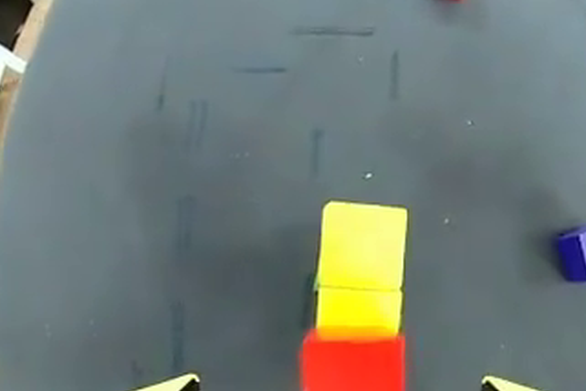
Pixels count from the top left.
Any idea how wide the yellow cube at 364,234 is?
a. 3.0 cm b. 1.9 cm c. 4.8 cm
a
